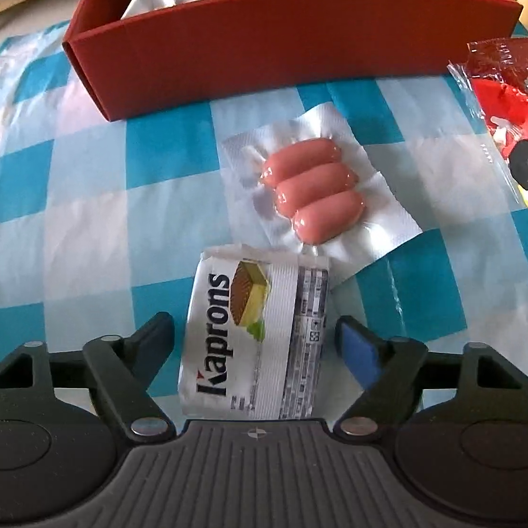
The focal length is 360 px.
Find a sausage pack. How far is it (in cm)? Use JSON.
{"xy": [316, 192], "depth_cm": 16.5}
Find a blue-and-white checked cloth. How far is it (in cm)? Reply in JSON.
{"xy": [68, 226], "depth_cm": 18.4}
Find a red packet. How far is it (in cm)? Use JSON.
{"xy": [524, 102], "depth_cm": 9.4}
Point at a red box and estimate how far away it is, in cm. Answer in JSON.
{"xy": [269, 38], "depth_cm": 17.0}
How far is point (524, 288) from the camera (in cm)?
16.0
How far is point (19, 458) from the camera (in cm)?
4.3
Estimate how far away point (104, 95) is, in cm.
18.3
